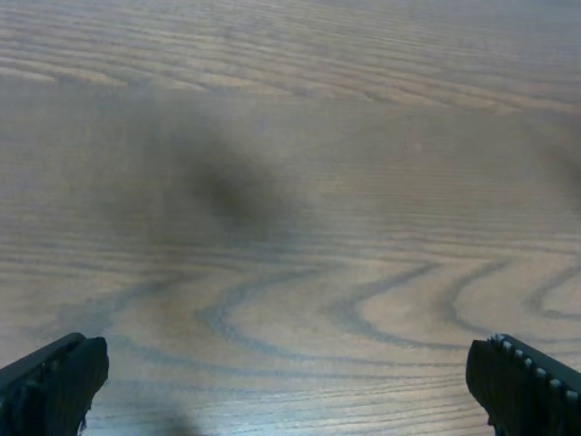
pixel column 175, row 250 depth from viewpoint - 13 inches
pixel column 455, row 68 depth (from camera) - 18 inches
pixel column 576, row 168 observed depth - 18 inches
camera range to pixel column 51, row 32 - 14 inches
